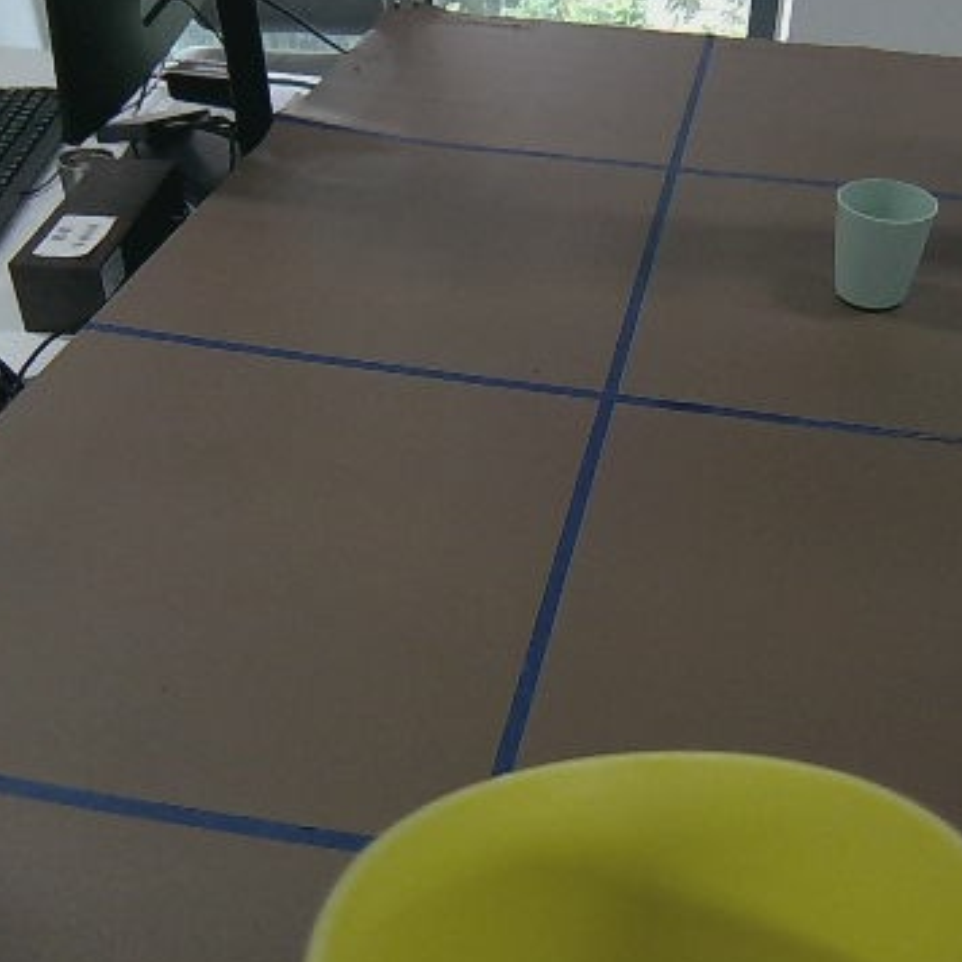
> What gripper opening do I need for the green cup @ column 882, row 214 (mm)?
Approx. 66 millimeters.
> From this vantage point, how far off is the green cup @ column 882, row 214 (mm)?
Approx. 1009 millimeters.
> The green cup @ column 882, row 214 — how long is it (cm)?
Approx. 10.5 centimeters.
